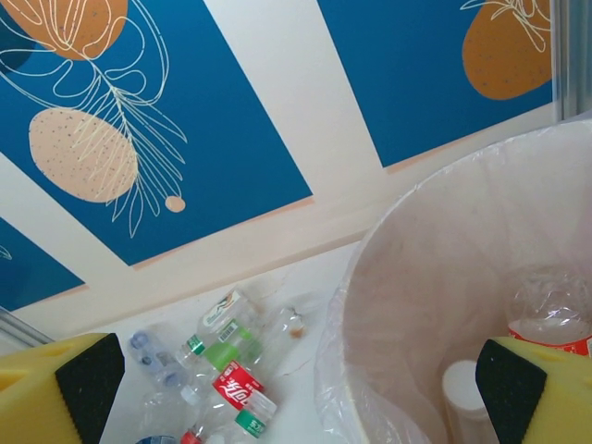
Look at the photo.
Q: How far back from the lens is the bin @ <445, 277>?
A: 30.2 cm
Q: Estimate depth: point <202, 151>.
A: 57.0 cm
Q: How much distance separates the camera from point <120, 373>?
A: 9.5 cm
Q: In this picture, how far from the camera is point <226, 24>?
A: 45.4 cm
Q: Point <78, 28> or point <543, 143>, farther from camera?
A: point <78, 28>
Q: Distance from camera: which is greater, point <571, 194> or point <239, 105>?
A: point <239, 105>
